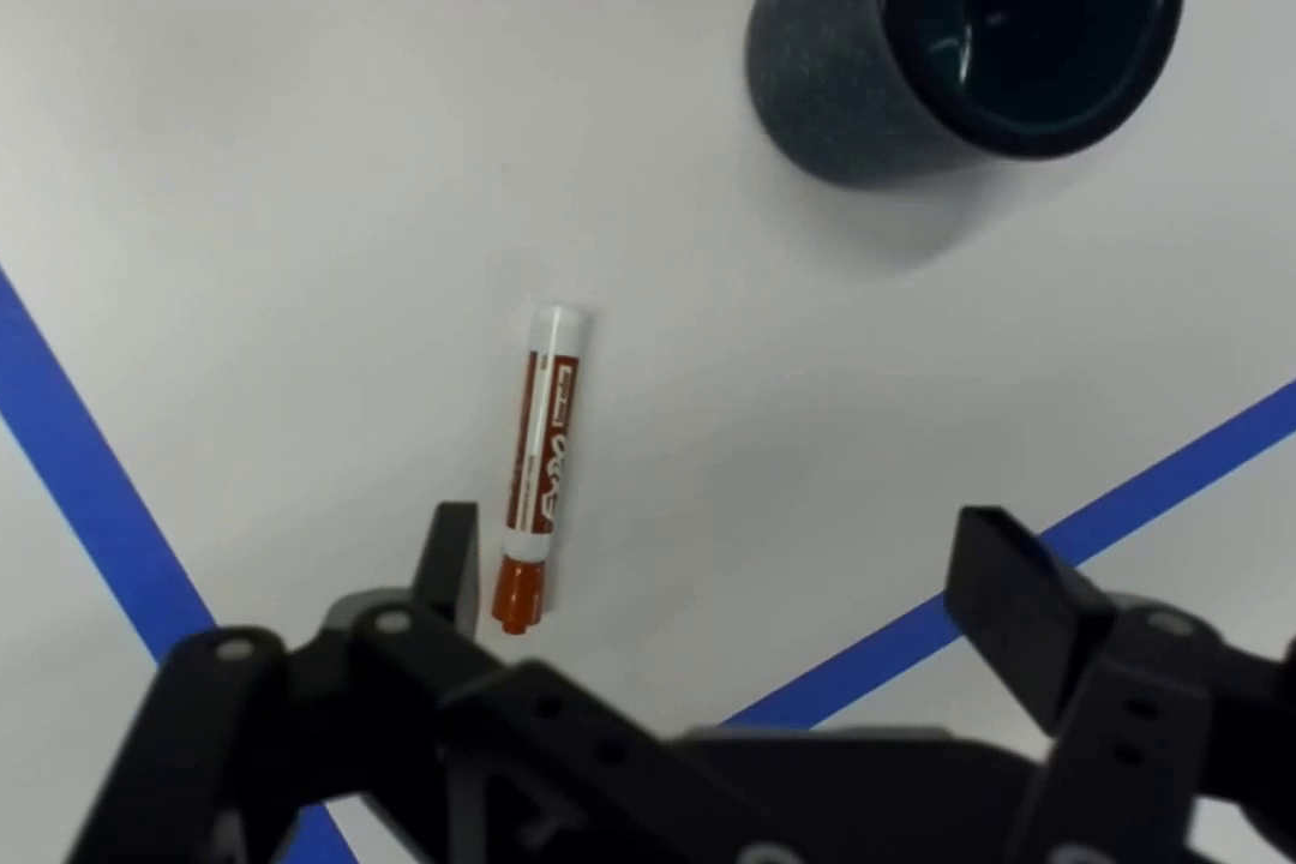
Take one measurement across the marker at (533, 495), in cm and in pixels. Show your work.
True size ~ 12.1 cm
Edge pixels: (512, 633), (564, 306)
Size in the image = sqrt((564 - 512)**2 + (633 - 306)**2) = 331 px
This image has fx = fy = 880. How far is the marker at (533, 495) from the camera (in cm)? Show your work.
Depth = focal length * true size / size in the image = 880 * 12.1 / 331 = 32.2 cm
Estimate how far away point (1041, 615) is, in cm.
13.1
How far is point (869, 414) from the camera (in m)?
0.361
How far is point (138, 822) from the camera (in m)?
0.081
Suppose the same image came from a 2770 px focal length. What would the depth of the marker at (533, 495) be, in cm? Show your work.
Depth = focal length * true size / size in the image = 2770 * 12.1 / 331 = 101.3 cm
